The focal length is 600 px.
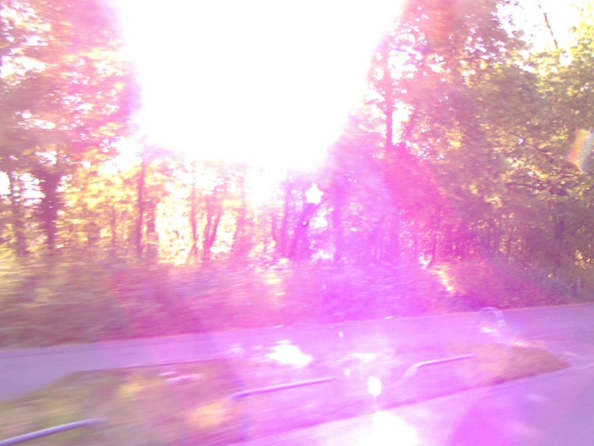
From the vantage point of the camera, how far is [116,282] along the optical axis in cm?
1051

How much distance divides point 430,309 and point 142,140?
794cm

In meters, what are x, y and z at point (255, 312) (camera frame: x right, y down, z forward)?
(-0.80, 1.69, 11.60)

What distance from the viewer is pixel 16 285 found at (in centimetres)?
978

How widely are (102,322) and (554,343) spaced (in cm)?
793

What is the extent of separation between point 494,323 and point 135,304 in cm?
789

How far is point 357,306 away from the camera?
13.2 metres

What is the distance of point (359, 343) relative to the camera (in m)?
10.0

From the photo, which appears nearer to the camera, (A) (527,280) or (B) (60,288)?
(B) (60,288)

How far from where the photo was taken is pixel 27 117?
19.0 meters

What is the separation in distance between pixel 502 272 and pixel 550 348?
8.06 m

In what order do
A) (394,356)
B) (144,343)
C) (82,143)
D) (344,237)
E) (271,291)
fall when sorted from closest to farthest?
(394,356) < (144,343) < (271,291) < (82,143) < (344,237)

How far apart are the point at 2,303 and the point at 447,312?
32.6 feet

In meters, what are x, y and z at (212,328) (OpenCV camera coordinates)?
(-1.51, 1.84, 10.77)

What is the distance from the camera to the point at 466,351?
925 cm

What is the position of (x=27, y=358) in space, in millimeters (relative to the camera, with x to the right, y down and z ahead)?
(-3540, 1717, 7905)

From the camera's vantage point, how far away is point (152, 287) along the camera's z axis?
10.4 meters

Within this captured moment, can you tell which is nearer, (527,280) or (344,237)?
(527,280)

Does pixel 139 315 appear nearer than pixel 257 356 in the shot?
No

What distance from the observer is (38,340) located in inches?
349

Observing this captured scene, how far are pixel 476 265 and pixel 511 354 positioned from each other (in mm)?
8532

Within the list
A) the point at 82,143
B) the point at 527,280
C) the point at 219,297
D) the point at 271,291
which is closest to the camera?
the point at 219,297

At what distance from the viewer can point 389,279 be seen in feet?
50.8
